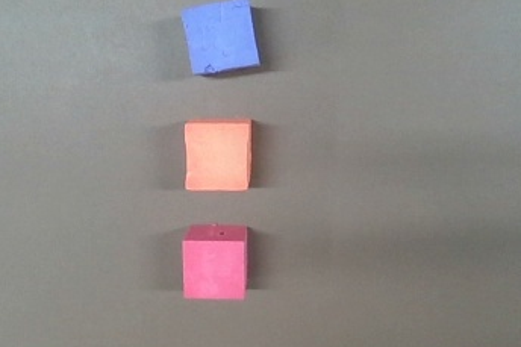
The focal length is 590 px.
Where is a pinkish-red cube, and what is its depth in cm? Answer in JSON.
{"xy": [214, 262], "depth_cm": 56.6}
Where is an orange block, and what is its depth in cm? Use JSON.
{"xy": [218, 155], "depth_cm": 54.5}
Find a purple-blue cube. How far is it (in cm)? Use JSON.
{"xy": [220, 35], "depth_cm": 52.6}
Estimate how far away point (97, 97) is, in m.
0.598
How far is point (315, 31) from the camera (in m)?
0.578
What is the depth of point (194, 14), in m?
0.523
